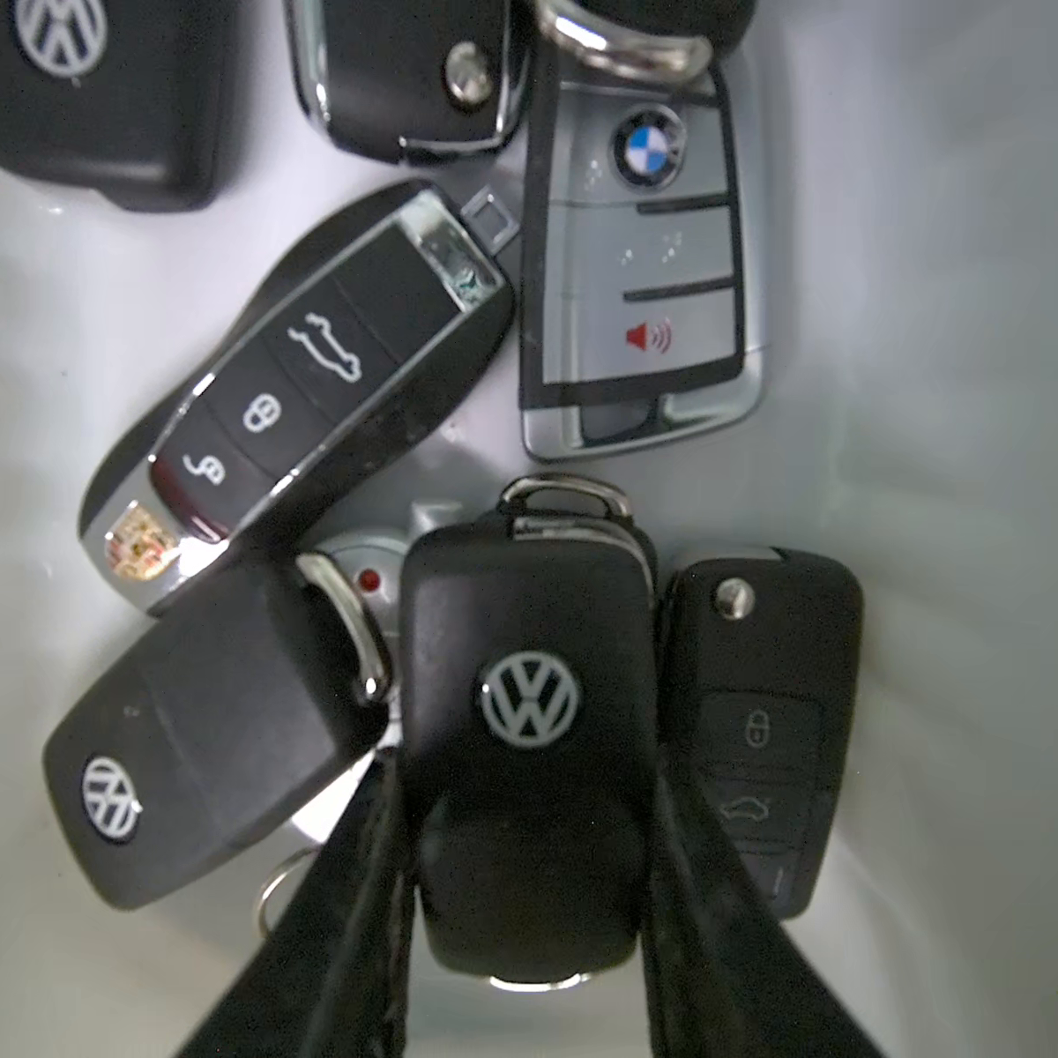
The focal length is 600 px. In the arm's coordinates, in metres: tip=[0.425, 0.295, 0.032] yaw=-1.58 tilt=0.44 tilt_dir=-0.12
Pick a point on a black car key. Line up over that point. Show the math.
Black car key: at (526, 722)
Where the gripper would land: (513, 864)
Error right in the image ≈ 0.002 m
Error up in the image ≈ 0.025 m
Image right, in the arm's axes = (cos(yaw), sin(yaw)) = (cos(-1.58), sin(-1.58)) = (-0.009, -1.000)
Image up, in the arm's axes = (-sin(yaw), cos(yaw)) = (1.000, -0.009)
Move = error right * image right + error up * image up = 0.002 * (-0.009, -1.000) + 0.025 * (1.000, -0.009) = (0.025, -0.002) m
Goal = tip + move = (0.425, 0.295) + (0.025, -0.002) = (0.450, 0.293) m
Distance to move = sqrt(0.025^2 + (-0.002)^2) = 0.025 m
Lined up before moving (within 0.02 m)? 0.025 >= 0.02, so no
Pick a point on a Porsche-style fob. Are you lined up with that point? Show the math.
Porsche-style fob: at (298, 395)
Where the gripper would land: (513, 864)
Error right in the image ≈ -0.034 m
Error up in the image ≈ 0.069 m
Image right, in the arm's axes = (cos(yaw), sin(yaw)) = (cos(-1.58), sin(-1.58)) = (-0.009, -1.000)
Image up, in the arm's axes = (-sin(yaw), cos(yaw)) = (1.000, -0.009)
Move = error right * image right + error up * image up = -0.034 * (-0.009, -1.000) + 0.069 * (1.000, -0.009) = (0.069, 0.033) m
Goal = tip + move = (0.425, 0.295) + (0.069, 0.033) = (0.494, 0.328) m
Distance to move = sqrt(0.069^2 + 0.033^2) = 0.076 m
Lined up (within 0.02 m)? 0.076 >= 0.02, so no
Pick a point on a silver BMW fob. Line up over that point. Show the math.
Silver BMW fob: at (643, 265)
Where the gripper would land: (513, 864)
Error right in the image ≈ 0.021 m
Error up in the image ≈ 0.090 m
Image right, in the arm's axes = (cos(yaw), sin(yaw)) = (cos(-1.58), sin(-1.58)) = (-0.009, -1.000)
Image up, in the arm's axes = (-sin(yaw), cos(yaw)) = (1.000, -0.009)
Move = error right * image right + error up * image up = 0.021 * (-0.009, -1.000) + 0.090 * (1.000, -0.009) = (0.090, -0.022) m
Goal = tip + move = (0.425, 0.295) + (0.090, -0.022) = (0.515, 0.273) m
Distance to move = sqrt(0.090^2 + (-0.022)^2) = 0.093 m
Lined up before moving (within 0.02 m)? 0.093 >= 0.02, so no
